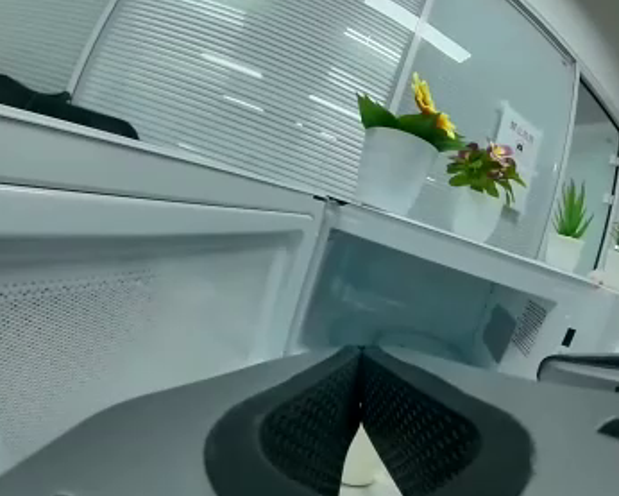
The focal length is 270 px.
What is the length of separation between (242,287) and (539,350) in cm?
33.1

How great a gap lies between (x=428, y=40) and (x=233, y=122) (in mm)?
830

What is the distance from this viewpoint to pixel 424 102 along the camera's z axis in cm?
27.8

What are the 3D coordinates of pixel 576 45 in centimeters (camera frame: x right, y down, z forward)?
(163.0, -124.5, 88.4)

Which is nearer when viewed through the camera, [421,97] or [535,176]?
[421,97]

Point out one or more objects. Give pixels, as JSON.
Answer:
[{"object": "cup", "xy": [358, 457]}]

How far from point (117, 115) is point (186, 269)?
904 mm

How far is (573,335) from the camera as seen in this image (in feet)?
0.709

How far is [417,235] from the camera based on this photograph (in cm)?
27.3

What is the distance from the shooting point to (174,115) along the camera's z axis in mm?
773

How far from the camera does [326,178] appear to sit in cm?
89.4

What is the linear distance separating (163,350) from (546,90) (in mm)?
1778

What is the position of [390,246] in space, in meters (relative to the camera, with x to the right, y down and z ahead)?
(0.088, -0.001, 0.286)

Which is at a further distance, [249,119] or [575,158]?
[575,158]

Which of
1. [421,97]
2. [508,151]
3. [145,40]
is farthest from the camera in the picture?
[145,40]

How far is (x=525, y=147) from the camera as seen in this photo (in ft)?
3.229

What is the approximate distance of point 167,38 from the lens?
0.706 m

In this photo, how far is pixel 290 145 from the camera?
33.60 inches
